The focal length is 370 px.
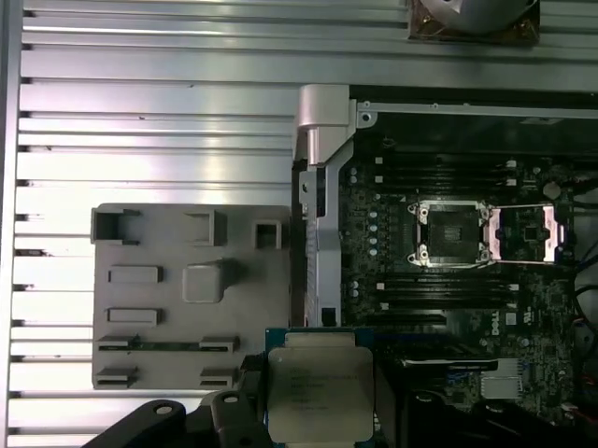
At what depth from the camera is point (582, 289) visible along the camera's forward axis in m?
0.421

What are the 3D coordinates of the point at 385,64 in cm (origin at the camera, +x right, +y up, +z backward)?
(10.4, 19.6, -44.1)

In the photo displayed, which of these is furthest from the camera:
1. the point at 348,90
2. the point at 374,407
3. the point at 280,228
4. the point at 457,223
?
the point at 457,223

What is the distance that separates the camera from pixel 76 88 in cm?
42.6

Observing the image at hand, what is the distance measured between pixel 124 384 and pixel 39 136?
0.973 feet

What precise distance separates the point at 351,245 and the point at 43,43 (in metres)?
0.428

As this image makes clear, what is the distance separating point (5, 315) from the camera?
1.352ft

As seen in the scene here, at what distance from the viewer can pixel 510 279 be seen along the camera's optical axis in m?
0.413

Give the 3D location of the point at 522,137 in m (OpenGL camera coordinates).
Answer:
(0.218, 0.089, -0.357)

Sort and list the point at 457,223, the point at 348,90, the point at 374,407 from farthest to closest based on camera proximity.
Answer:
the point at 457,223, the point at 348,90, the point at 374,407

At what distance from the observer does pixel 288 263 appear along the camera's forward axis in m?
0.421

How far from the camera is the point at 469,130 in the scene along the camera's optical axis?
1.076ft

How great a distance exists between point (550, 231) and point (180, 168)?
0.401m

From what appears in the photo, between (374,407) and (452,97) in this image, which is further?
(452,97)

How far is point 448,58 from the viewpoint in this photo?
444 mm

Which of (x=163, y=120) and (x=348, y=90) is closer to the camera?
(x=348, y=90)

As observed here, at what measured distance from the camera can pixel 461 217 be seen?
0.413m

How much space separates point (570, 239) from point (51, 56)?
0.636 m

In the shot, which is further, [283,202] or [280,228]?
[283,202]

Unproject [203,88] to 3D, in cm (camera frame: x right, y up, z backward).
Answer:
(-11.2, 16.5, -43.1)

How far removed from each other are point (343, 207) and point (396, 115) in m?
0.153

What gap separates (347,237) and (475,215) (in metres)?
0.147

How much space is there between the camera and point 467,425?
100 millimetres
